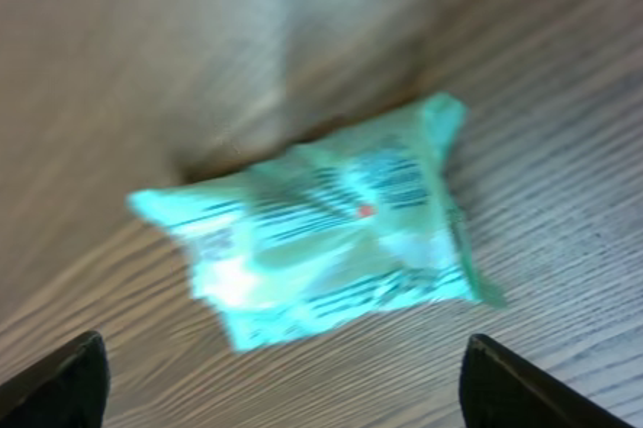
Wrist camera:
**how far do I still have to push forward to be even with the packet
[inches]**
2.9 inches

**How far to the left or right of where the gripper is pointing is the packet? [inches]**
right 0.5 inches

